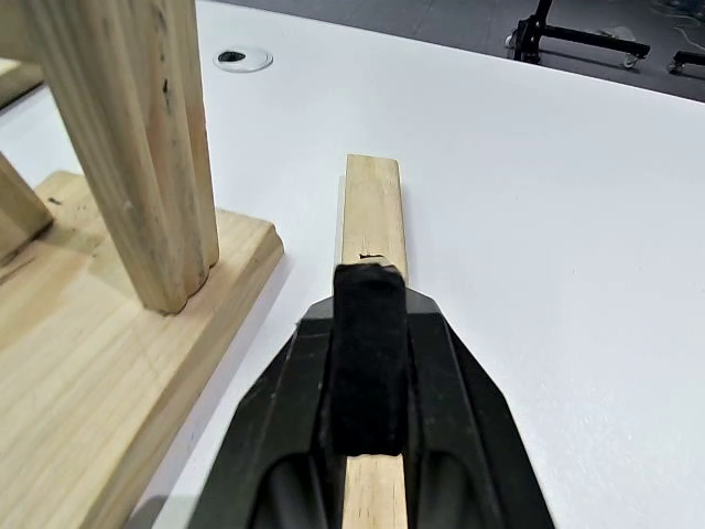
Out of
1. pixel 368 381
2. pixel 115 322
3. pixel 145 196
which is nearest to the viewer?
pixel 368 381

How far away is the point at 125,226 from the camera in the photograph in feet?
0.386

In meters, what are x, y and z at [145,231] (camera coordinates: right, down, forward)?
(-0.078, -0.017, 0.120)

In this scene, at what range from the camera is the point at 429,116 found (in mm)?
296

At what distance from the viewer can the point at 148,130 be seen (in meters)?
0.101

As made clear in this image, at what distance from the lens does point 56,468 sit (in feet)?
0.379

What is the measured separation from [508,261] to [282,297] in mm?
140

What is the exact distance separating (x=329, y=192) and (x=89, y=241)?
14.1 cm

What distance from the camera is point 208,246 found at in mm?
156

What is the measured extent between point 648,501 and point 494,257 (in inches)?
5.40

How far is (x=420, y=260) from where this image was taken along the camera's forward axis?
8.20 inches

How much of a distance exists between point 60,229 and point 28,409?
96mm

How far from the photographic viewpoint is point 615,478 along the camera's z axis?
14.5 cm

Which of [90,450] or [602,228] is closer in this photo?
[90,450]

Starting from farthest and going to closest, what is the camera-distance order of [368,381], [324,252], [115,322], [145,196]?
1. [324,252]
2. [115,322]
3. [145,196]
4. [368,381]

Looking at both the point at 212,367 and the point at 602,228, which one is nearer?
the point at 212,367

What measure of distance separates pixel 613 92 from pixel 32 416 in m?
0.493

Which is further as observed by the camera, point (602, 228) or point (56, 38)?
point (602, 228)

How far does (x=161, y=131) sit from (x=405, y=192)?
166 mm

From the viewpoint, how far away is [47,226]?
0.176m

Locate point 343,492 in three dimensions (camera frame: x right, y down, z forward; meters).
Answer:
(-0.005, 0.045, 0.072)

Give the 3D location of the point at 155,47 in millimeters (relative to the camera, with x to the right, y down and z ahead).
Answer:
(-57, -64, 91)

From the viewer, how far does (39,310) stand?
0.485ft
